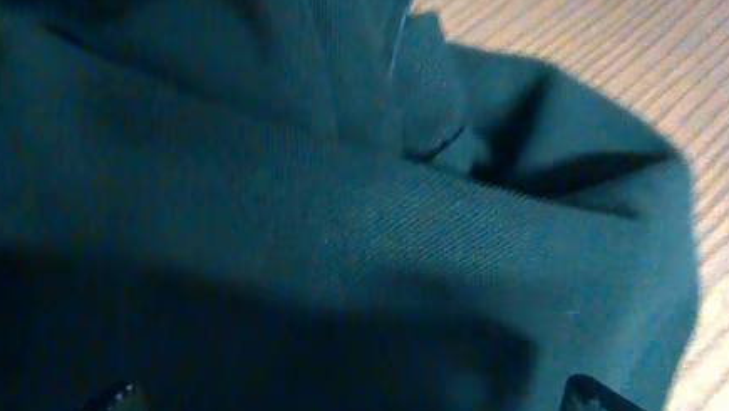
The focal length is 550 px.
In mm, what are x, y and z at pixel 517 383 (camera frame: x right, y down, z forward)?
(27, 32, 99)

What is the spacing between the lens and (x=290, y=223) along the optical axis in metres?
0.093

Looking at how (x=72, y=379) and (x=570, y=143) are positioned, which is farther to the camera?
(x=570, y=143)

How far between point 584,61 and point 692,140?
46mm

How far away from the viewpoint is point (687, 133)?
19.0cm

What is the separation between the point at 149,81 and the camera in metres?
0.104

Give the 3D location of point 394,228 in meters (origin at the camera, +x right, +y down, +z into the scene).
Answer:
(0.005, 0.004, 0.091)

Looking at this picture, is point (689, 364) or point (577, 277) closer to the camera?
point (577, 277)

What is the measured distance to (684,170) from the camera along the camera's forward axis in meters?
0.137

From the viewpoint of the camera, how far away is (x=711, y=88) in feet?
0.647

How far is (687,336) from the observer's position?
159 millimetres

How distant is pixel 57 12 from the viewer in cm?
12.5

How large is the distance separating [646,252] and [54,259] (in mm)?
115

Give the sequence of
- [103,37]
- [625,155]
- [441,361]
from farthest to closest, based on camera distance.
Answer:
1. [625,155]
2. [103,37]
3. [441,361]

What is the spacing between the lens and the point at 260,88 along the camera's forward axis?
0.327 ft

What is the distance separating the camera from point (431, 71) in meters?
0.135

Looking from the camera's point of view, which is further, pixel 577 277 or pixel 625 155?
pixel 625 155

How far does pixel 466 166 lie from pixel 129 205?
72 millimetres

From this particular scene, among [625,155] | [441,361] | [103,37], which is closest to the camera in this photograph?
[441,361]

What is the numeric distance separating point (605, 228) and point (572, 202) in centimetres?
1.4

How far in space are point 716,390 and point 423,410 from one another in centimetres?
11.6

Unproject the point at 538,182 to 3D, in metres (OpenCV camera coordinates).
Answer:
(0.044, -0.006, 0.140)

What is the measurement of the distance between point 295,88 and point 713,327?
15.1cm
